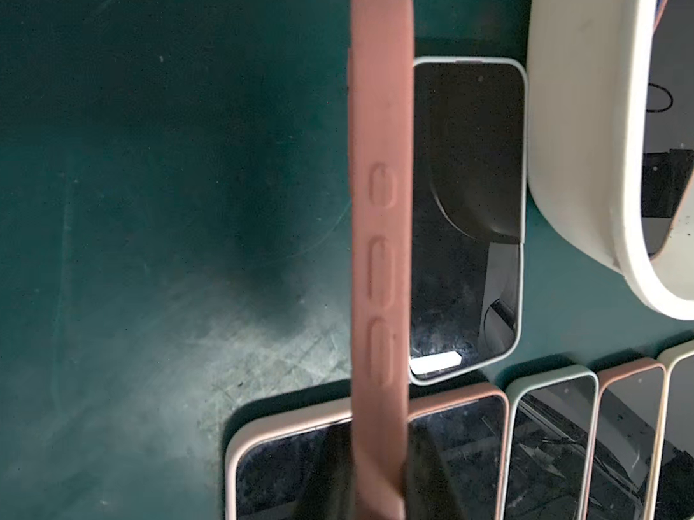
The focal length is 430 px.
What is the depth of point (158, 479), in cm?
17.1
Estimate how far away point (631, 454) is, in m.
0.307
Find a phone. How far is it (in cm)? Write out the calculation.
Position in the image: (470, 93)
Opposite edges: (466, 372), (471, 58)
Size in the image = √((471 - 466)² + (372 - 58)²) = 314 px
Physical size ≈ 15.0 cm
Depth = focal length × physical size / size in the image = 430 × 15.0 / 314 = 20.5 cm
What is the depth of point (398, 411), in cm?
7.7
